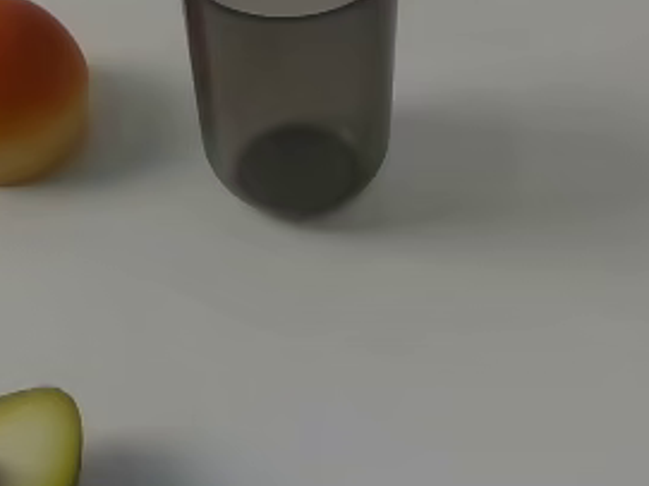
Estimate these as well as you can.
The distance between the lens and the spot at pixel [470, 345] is 45.4 cm.
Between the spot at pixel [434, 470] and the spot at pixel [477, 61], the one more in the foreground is the spot at pixel [434, 470].
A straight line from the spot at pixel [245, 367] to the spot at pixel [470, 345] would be 7.1 cm long.
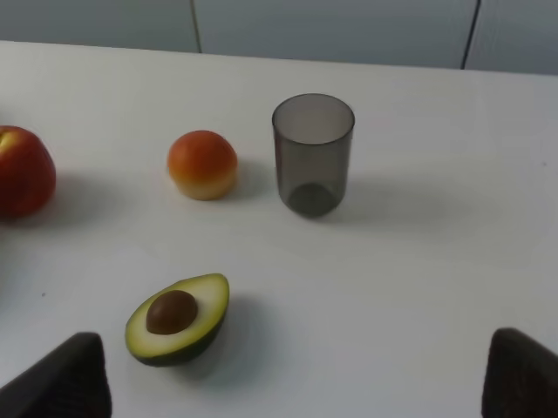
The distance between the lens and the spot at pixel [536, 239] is 46.5 cm.
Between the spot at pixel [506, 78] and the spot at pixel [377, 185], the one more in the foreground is the spot at pixel [377, 185].
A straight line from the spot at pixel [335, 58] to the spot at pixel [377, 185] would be 33.3 cm long.
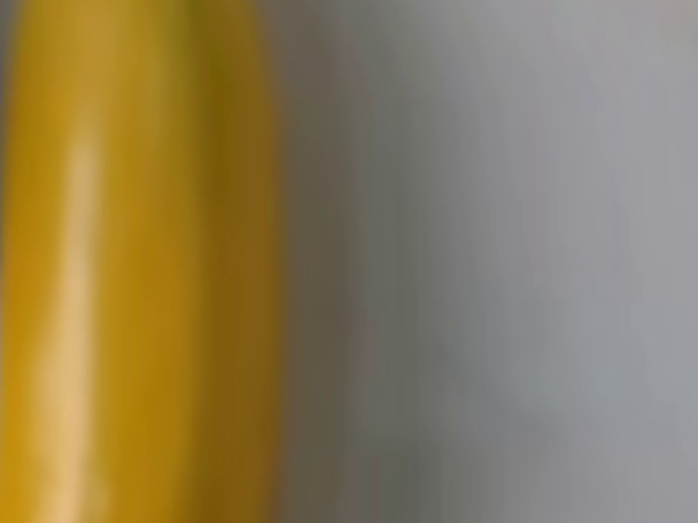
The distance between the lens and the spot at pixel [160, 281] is 18.7 cm.
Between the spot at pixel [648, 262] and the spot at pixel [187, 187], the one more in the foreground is the spot at pixel [187, 187].
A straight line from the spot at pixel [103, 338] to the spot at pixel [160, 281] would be 0.9 cm long.
